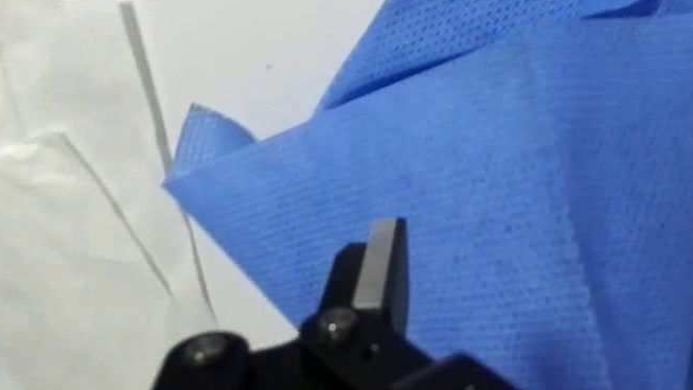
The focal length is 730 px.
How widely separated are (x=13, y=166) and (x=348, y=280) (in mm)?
335

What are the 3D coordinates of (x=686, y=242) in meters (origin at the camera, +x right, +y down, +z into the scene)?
(0.119, 0.017, 0.241)

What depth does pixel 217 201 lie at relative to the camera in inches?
12.58

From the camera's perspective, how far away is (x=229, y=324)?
0.419 m

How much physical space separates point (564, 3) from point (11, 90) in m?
0.287

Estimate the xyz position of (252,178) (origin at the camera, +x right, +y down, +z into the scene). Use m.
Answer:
(-0.037, -0.007, 0.309)

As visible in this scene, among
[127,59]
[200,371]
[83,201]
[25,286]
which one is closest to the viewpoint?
[200,371]

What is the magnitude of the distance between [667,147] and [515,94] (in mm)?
57

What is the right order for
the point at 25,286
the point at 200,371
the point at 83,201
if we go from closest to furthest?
the point at 200,371
the point at 83,201
the point at 25,286

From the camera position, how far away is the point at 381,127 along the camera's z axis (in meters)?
0.276

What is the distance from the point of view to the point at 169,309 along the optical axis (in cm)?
43.0

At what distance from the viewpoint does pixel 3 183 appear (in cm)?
42.8

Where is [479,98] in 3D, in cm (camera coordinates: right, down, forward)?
(4.8, -3.5, 25.3)

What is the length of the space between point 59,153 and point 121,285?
82mm

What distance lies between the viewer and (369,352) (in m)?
0.110

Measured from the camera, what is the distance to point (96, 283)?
17.31 inches

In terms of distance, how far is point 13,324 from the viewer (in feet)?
1.590

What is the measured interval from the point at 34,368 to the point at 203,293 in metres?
0.150

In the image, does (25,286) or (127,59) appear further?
(25,286)

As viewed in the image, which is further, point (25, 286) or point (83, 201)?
point (25, 286)

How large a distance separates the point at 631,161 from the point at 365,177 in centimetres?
9.9

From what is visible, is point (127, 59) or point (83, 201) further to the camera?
point (83, 201)

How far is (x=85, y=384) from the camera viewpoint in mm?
485
